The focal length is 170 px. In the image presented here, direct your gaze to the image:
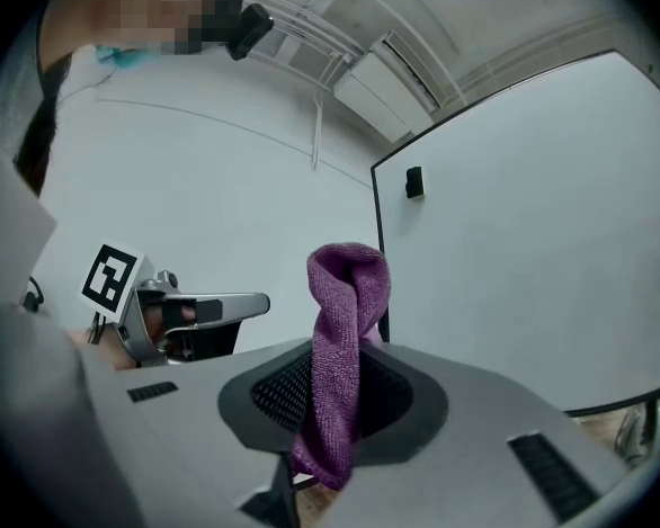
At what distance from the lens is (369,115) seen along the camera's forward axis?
133.1cm

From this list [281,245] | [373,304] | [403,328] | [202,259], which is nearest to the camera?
[373,304]

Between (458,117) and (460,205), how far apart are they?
339 millimetres

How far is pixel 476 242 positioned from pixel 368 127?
2166 mm

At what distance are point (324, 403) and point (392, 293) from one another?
49.6 cm

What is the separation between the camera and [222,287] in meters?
0.671

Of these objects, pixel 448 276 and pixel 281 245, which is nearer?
pixel 448 276

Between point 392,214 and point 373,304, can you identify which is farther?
point 392,214

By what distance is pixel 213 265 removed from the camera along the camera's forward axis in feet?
2.198

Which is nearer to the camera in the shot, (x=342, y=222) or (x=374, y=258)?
(x=374, y=258)

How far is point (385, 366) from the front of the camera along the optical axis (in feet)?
0.226

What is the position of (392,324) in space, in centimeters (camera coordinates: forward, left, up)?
(50.9, -19.8, -19.7)

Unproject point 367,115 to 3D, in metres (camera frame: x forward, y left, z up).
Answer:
(1.332, -0.356, 1.476)

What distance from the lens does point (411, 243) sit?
1.633 feet

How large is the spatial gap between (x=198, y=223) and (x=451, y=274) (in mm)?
978

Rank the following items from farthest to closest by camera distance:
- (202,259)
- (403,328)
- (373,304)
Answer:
1. (202,259)
2. (403,328)
3. (373,304)

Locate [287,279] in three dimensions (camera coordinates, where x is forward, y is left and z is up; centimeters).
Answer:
(84.9, 21.3, -8.0)

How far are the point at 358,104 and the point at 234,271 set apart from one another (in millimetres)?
1766

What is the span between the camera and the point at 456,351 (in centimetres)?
34.2

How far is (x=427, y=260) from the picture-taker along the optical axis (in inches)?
17.68

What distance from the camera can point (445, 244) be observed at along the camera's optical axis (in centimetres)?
41.1

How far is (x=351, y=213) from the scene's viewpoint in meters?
1.225

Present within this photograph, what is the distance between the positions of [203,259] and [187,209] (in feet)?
0.820
